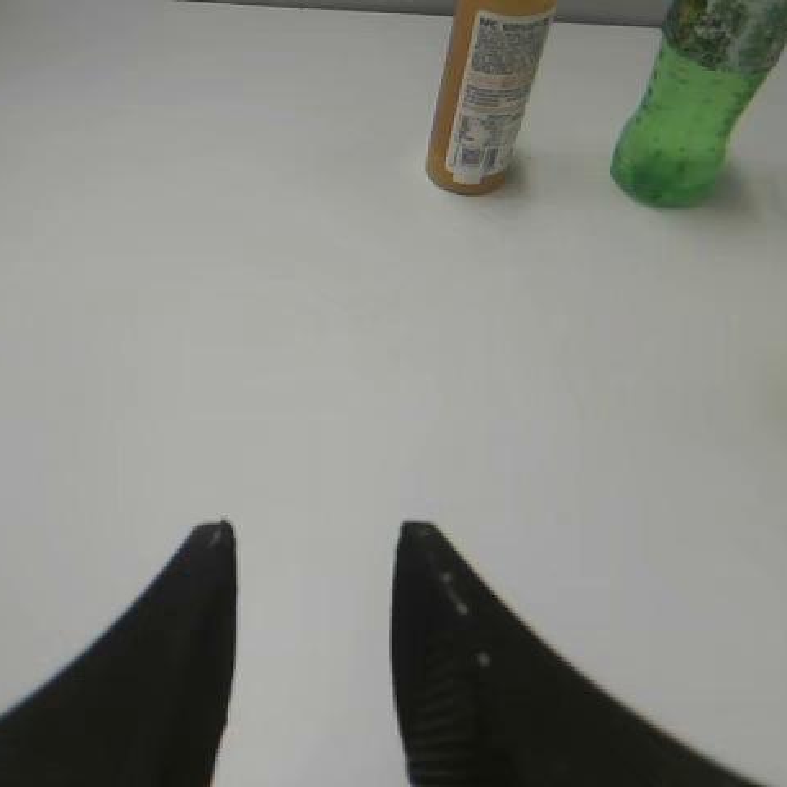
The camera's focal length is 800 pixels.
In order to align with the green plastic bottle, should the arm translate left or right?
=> right
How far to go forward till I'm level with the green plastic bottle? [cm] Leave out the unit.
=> 34.1
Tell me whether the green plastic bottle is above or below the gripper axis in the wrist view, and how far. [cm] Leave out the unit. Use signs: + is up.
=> +8.3
